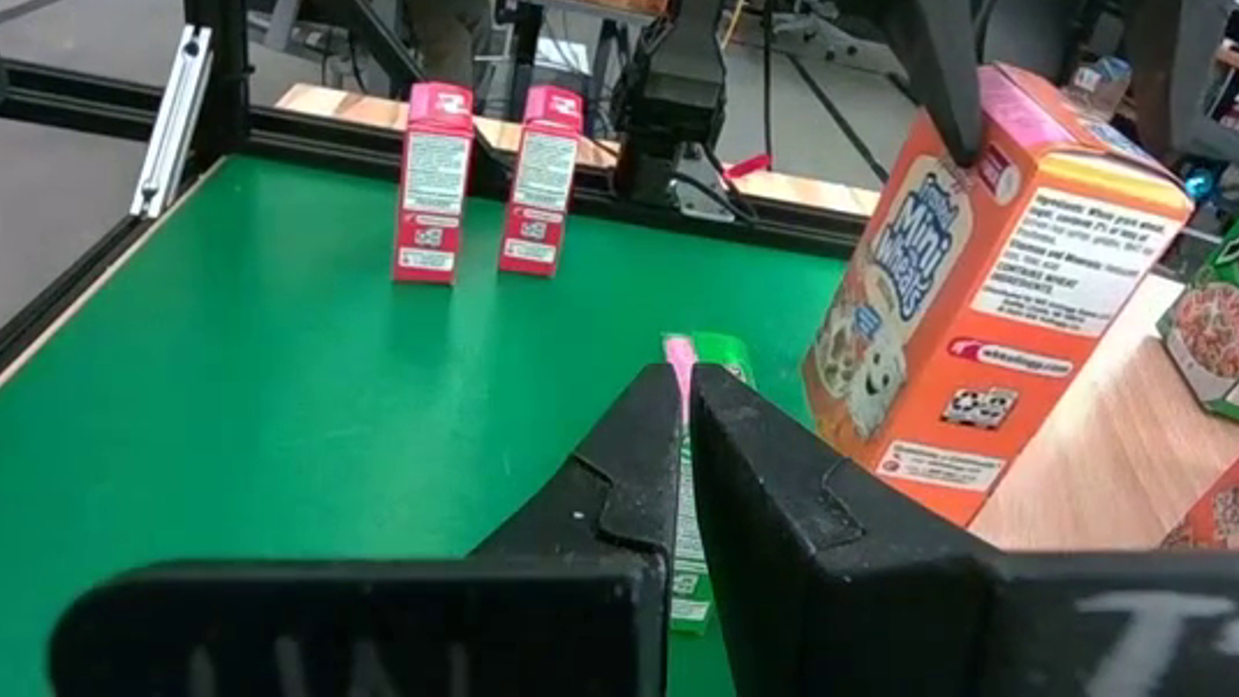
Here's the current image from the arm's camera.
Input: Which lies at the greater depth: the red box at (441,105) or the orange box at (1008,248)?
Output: the red box
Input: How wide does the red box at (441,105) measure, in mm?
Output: approx. 40 mm
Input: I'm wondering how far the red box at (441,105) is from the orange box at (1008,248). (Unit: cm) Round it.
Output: approx. 40 cm
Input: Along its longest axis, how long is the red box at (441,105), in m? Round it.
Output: approx. 0.14 m
